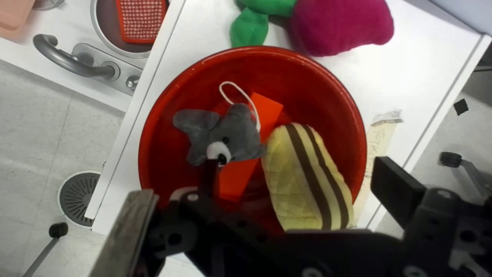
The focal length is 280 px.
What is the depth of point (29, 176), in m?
1.059
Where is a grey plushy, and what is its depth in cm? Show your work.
Location: (224, 139)
Opposite edges: (216, 113), (222, 164)
Size in the image = √((222 - 216)² + (164 - 113)²) = 51 px
Real size ≈ 3.8 cm
Distance from the camera = focal length · real size / size in the image = 280 · 3.8 / 51 = 20.9 cm
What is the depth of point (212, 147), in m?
0.194
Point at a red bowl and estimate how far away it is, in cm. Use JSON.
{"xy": [274, 72], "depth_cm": 19.9}
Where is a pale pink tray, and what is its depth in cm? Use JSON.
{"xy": [14, 16], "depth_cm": 51.0}
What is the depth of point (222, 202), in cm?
23.3
